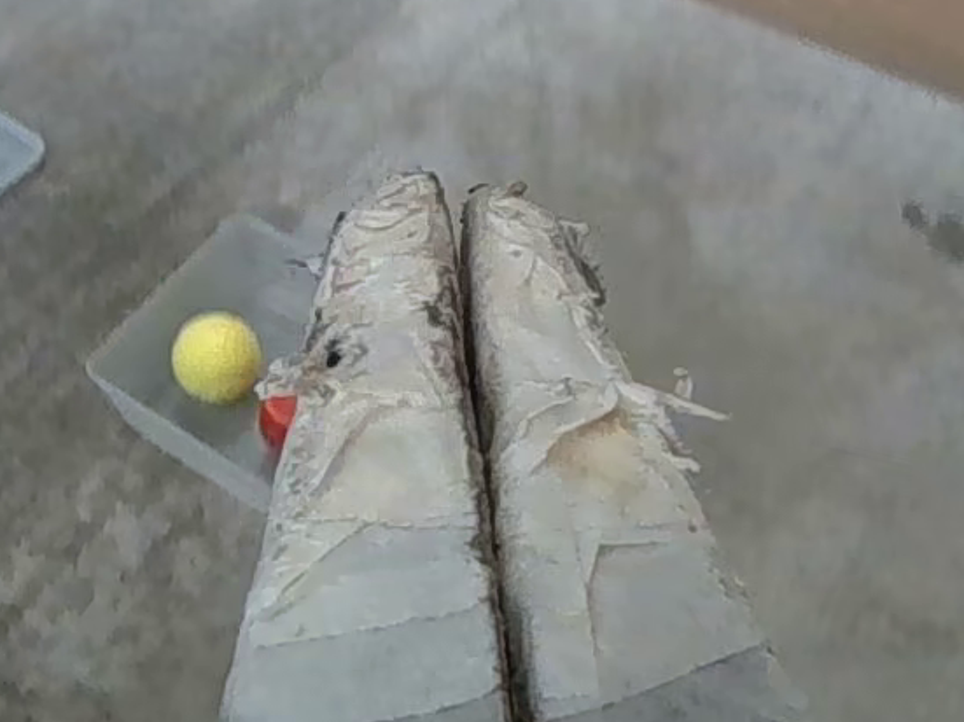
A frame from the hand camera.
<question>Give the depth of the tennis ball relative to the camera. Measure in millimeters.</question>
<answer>842 millimeters</answer>
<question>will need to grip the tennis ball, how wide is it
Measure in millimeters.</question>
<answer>67 millimeters</answer>
